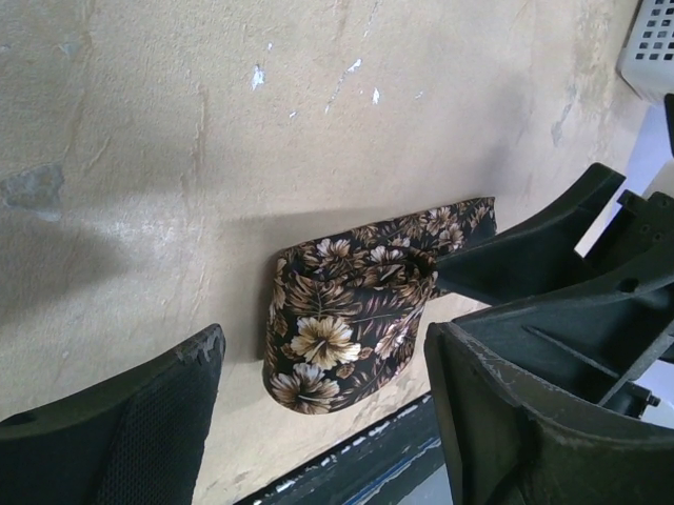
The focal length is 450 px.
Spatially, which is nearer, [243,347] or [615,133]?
[243,347]

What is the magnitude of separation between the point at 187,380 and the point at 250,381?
0.119 m

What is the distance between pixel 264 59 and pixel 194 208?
0.206ft

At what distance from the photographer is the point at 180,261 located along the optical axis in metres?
0.177

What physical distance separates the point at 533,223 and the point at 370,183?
96 mm

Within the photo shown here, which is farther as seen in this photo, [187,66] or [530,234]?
[530,234]

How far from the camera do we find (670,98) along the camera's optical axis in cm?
21.7

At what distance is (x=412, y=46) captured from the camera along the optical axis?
23.0 centimetres

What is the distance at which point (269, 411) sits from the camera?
0.816 ft

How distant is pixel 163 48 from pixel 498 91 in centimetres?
23.7

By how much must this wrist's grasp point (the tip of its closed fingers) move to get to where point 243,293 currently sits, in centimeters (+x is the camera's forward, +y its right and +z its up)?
(5.8, -4.1, 0.8)

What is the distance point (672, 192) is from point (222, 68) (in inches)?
8.94

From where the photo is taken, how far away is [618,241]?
23.0 cm

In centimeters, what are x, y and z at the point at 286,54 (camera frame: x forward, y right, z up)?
(17.9, -2.0, 7.8)

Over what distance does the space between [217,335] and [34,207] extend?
0.065 m

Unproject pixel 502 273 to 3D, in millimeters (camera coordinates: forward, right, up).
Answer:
(256, 96, -12)

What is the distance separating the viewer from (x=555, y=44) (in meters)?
0.349

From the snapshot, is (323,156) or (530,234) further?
(530,234)

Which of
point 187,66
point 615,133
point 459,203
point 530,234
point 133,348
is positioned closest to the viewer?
point 187,66

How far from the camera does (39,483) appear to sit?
0.062 metres

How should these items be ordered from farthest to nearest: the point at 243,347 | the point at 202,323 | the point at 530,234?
the point at 530,234, the point at 243,347, the point at 202,323

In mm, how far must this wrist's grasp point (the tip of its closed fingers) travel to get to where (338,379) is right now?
55

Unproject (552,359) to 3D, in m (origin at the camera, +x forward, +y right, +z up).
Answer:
(0.209, 0.102, -0.051)

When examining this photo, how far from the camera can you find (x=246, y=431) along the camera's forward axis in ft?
0.793

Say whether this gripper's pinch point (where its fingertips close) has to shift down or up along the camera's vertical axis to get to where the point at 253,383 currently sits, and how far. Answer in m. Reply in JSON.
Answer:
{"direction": "down", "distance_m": 0.040}

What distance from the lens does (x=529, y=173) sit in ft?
1.305

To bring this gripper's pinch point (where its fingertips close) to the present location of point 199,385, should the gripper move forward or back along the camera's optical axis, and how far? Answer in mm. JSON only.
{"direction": "back", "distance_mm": 25}
